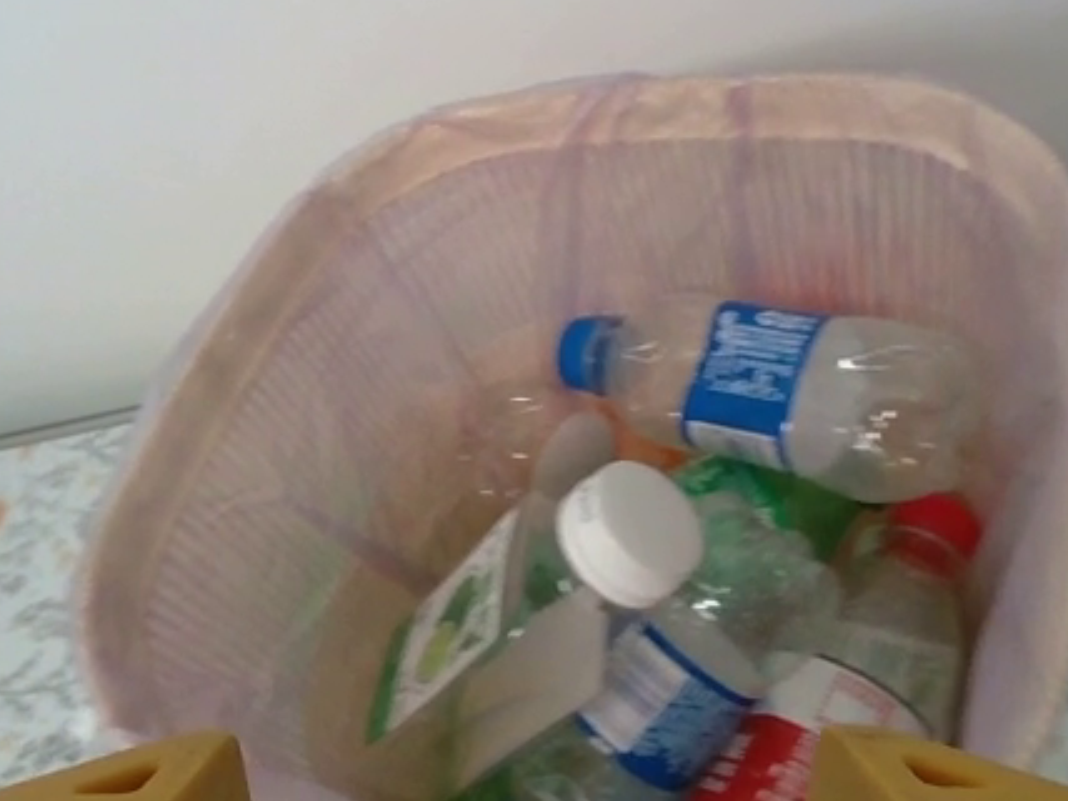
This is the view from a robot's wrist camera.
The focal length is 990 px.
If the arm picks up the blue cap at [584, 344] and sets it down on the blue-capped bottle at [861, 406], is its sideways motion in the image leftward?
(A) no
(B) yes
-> A
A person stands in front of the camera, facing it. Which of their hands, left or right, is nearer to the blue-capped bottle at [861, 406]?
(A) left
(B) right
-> A
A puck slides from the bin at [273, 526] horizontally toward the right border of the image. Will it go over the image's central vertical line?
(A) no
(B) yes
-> B
